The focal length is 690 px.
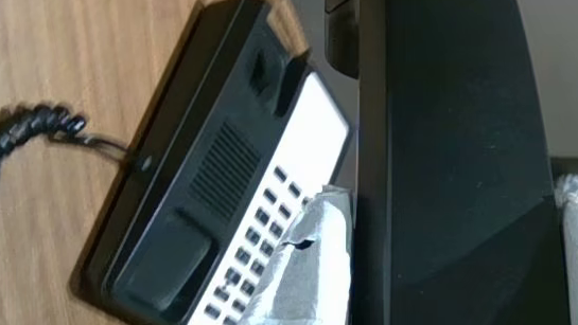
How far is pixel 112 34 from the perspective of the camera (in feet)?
1.379

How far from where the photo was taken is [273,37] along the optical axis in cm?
45.9

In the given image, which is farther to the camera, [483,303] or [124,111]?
[124,111]

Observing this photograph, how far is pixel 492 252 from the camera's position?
10.0 centimetres

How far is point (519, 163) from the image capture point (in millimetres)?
109

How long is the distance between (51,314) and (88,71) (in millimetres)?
135

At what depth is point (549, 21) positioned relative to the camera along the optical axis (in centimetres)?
60.5

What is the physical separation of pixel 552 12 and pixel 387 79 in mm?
536

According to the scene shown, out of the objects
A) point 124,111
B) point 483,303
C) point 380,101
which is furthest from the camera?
point 124,111

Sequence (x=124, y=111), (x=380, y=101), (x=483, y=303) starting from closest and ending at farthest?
(x=483, y=303)
(x=380, y=101)
(x=124, y=111)

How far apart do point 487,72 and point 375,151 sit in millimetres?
27

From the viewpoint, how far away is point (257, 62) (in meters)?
0.445

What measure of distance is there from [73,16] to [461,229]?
0.338 m

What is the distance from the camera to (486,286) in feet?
0.319

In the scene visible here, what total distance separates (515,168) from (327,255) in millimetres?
36

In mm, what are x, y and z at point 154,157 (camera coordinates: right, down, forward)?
(-75, -2, 416)

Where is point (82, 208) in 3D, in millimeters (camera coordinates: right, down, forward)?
(-114, 27, 406)

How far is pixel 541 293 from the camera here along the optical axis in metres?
0.097

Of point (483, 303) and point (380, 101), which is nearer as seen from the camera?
point (483, 303)

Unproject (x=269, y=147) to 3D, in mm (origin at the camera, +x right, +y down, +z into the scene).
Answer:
(-10, -9, 461)

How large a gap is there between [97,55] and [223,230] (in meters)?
0.123

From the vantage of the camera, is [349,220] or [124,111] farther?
[124,111]

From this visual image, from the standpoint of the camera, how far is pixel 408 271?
9.8 cm
